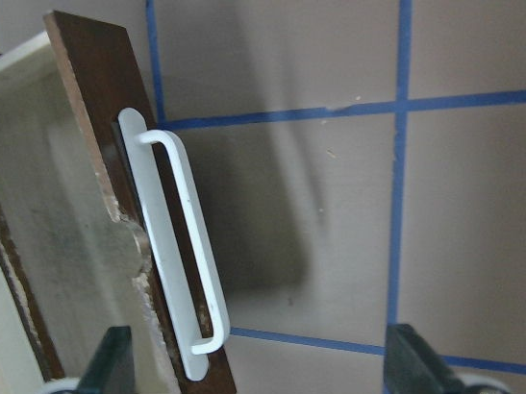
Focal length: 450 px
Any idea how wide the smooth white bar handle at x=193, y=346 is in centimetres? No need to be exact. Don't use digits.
Four centimetres.
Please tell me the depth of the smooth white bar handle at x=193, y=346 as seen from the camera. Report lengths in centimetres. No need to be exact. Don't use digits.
Thirty-two centimetres.
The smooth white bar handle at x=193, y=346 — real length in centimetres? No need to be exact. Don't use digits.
Sixteen centimetres.
